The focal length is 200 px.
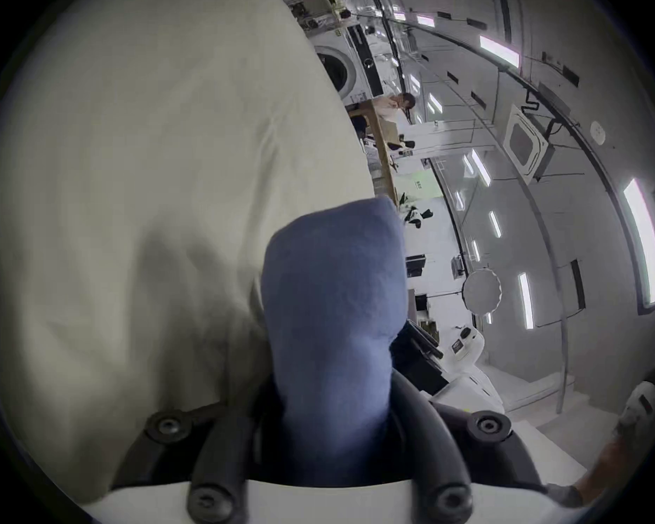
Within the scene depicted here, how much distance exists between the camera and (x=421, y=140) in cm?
546.0

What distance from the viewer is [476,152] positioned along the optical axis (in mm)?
3947

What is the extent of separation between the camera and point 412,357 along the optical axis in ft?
0.623

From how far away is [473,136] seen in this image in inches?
190.23

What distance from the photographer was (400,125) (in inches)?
221.37

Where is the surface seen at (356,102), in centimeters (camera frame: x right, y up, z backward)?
(21.0, 115.8, -113.7)

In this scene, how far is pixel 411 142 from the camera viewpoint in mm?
3738

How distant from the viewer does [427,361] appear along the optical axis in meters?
0.177

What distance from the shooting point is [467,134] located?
191.35 inches

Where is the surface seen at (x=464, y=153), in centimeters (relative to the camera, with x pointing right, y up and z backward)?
(507.6, 400.0, -555.7)

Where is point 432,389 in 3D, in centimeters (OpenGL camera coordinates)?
(11.3, -13.8, -16.9)

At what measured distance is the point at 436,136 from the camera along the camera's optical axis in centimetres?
522.6
